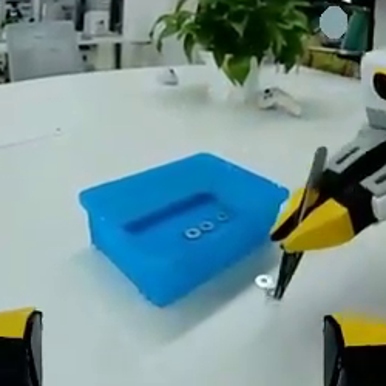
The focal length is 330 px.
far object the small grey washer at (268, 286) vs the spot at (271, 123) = The spot at (271, 123)
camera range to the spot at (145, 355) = 20.4 centimetres
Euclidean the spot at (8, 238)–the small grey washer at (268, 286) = 25.4 centimetres
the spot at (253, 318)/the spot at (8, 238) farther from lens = The spot at (8, 238)
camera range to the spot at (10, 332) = 8.5 centimetres
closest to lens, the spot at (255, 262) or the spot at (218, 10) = The spot at (255, 262)
